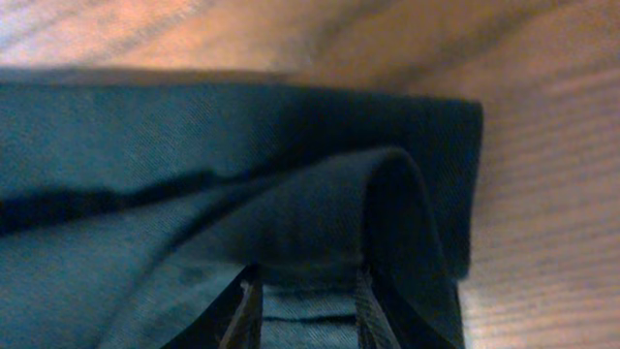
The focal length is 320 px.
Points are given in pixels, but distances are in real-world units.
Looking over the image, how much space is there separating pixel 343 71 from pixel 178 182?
6.5 cm

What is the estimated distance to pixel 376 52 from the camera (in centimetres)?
9.3

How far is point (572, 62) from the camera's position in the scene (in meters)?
0.084

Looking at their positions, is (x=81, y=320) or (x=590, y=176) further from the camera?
(x=81, y=320)

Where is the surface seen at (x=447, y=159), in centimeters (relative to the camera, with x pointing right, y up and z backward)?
(4.0, 0.4, -8.9)

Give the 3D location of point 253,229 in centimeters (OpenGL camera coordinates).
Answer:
(-1.6, -1.7, -9.4)

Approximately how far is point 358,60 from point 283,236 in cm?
5.7

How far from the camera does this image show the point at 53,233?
0.112 metres

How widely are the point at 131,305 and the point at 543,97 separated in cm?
15.0

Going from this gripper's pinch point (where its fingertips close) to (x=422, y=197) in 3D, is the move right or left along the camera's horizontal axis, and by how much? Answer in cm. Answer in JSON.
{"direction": "right", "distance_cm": 3.3}

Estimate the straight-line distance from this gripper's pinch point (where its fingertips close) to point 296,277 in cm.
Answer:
0.5

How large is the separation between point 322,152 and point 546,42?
0.068m

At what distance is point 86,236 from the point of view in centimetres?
10.9

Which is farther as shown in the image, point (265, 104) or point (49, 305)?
point (49, 305)

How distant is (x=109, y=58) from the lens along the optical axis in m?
0.109

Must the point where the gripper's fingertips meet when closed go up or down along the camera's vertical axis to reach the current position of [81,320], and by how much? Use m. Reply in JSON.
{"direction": "down", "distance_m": 0.021}

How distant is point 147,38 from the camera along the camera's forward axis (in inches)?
4.13

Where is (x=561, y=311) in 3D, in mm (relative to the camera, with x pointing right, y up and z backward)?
(79, -43, -97)

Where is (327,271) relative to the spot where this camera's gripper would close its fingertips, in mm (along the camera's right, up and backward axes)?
(6, 5, 0)

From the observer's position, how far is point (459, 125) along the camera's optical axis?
8.8 cm

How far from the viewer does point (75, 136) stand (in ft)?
0.356

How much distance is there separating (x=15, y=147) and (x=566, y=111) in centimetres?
18.0

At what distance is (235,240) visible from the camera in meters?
0.096

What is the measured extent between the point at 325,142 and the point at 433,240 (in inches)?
1.68
